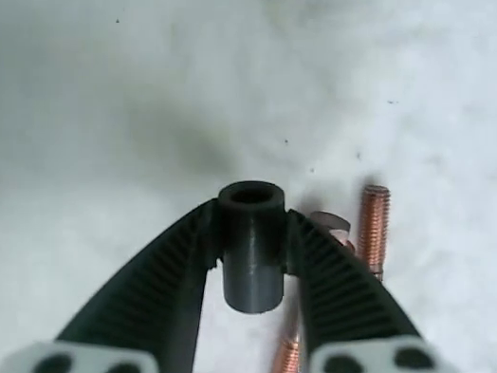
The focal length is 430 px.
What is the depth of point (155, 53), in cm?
13.5
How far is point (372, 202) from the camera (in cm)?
15.9
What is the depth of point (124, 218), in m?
0.145
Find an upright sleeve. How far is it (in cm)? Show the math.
Location: (251, 270)
Opposite edges: (252, 180), (254, 313)
Span in pixels = √((254 - 252)² + (313 - 180)²) = 133 px
Actual span ≈ 4.2 cm
Depth = focal length × actual span / span in pixels = 430 × 4.2 / 133 = 13.6 cm
